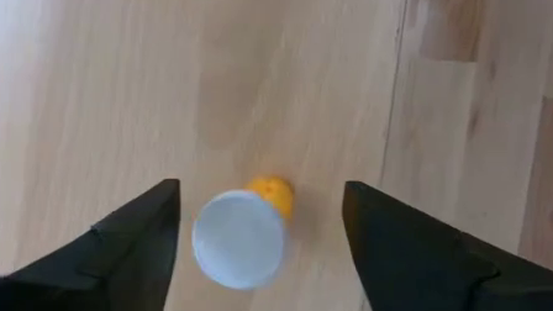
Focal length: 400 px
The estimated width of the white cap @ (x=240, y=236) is 21 mm.
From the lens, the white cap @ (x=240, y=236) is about 87 mm away.
